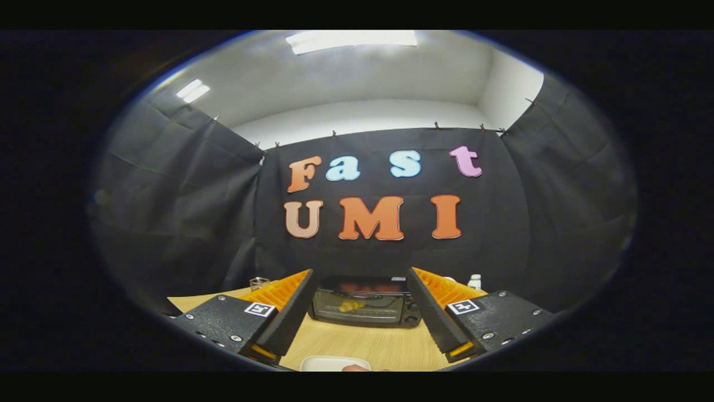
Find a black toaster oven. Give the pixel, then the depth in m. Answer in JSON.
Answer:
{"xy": [365, 301], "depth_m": 0.513}

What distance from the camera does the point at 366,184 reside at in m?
1.10

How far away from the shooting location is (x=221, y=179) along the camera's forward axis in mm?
983

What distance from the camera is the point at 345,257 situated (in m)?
1.05

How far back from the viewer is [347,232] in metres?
1.07

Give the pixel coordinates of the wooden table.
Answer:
(368, 346)

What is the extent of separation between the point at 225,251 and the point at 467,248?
5.212ft

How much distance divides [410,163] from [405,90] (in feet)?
6.06

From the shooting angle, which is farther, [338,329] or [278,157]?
[278,157]

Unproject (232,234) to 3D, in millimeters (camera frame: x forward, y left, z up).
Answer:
(1084, 942, -221)

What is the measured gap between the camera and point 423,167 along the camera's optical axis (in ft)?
3.40

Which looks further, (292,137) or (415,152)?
(292,137)

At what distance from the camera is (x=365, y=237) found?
104.5 cm

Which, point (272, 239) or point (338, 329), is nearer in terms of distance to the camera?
point (338, 329)

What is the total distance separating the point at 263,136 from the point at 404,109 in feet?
6.82

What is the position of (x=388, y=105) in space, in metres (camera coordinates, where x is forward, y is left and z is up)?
(2.096, -0.368, 1.612)

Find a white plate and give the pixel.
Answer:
(326,364)

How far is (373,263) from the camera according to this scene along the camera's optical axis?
39.62 inches

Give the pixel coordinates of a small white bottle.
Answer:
[474,281]

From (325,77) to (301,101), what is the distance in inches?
23.32

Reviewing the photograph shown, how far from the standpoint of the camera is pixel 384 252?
3.294 feet
